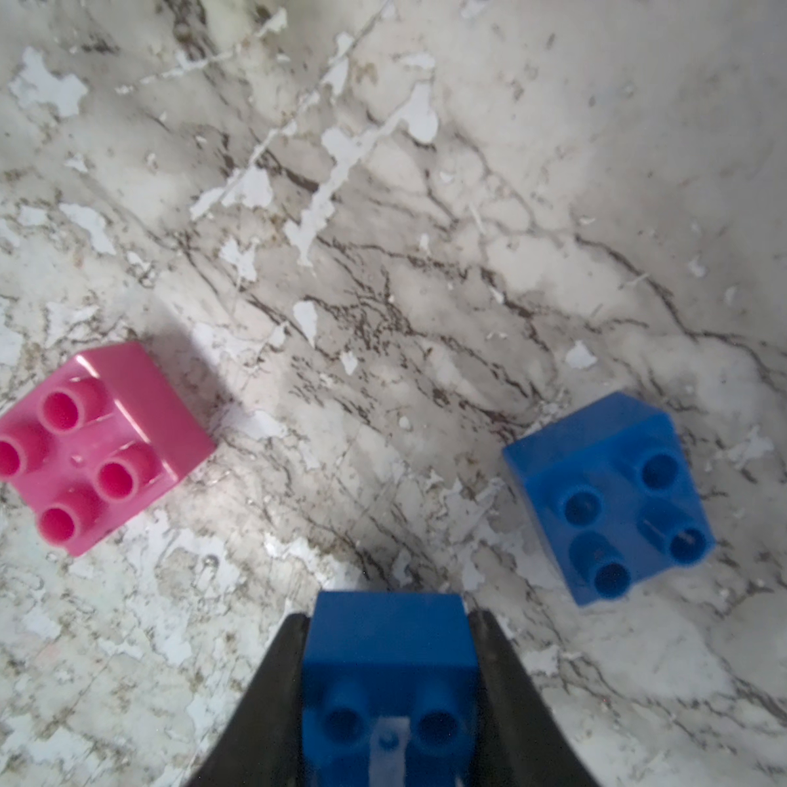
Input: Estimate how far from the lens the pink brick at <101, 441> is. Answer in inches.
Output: 3.6in.
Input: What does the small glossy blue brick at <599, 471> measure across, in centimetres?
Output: Around 3.1cm, I'd say.
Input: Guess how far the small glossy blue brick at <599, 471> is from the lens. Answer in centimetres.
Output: 9.2cm.
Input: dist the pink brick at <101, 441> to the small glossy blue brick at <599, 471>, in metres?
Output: That's roughly 0.104m.
